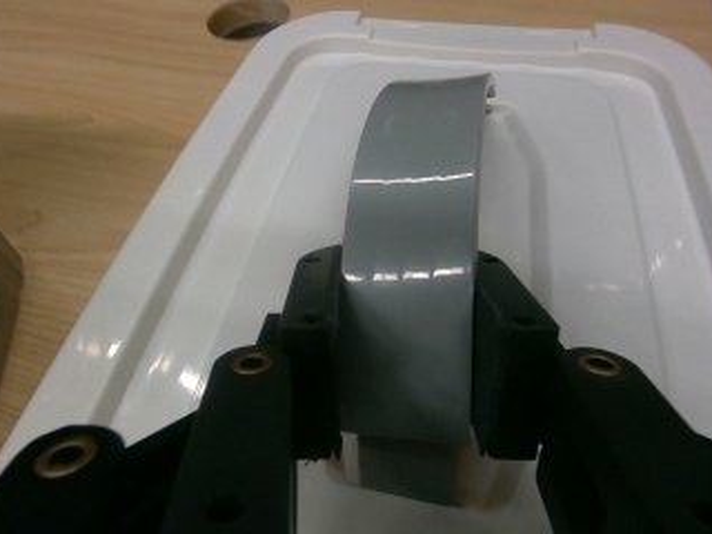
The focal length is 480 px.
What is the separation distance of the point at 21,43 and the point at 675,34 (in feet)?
1.194

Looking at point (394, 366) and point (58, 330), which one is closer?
point (394, 366)

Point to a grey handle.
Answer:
(417, 232)

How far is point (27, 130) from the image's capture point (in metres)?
0.239

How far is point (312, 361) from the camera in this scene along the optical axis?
7.5 cm

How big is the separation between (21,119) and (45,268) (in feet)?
0.349

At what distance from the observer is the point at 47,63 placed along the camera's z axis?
27.0cm

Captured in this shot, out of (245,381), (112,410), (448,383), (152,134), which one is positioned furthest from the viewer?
(152,134)

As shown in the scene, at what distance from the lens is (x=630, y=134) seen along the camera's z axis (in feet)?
0.629

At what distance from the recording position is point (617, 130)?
0.193 metres

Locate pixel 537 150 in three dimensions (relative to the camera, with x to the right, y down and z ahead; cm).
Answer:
(7.1, -4.6, 19.0)

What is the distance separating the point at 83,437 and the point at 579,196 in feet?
0.557

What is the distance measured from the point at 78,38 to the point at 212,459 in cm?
31.5

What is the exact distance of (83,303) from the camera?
178 millimetres

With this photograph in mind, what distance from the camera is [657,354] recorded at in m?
0.126

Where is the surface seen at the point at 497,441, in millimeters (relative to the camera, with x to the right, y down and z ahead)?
(23, 29, 80)

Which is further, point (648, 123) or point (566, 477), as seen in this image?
point (648, 123)

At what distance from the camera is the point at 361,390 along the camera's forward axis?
9.4 cm
